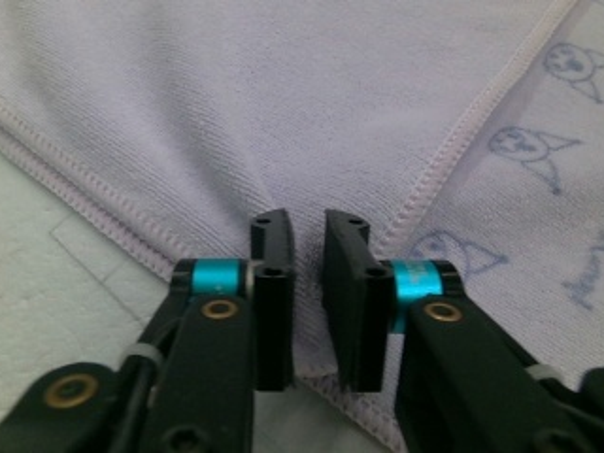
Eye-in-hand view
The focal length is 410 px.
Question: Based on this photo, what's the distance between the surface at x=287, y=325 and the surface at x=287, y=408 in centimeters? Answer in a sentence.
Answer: The actual distance between the surface at x=287, y=325 and the surface at x=287, y=408 is close to 3.4 centimetres.

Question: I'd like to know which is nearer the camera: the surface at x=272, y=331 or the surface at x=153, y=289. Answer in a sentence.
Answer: In the depth comparison of the surface at x=272, y=331 and the surface at x=153, y=289, the closer one is the surface at x=272, y=331.

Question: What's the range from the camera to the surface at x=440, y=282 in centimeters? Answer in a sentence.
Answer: Looking through the camera, the surface at x=440, y=282 is about 7.8 centimetres away.

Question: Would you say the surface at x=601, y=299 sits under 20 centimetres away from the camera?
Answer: Yes.

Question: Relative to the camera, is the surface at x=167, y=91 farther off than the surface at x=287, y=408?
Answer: Yes.

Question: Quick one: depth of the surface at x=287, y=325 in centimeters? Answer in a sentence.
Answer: The surface at x=287, y=325 sits 7.5 centimetres from the camera.

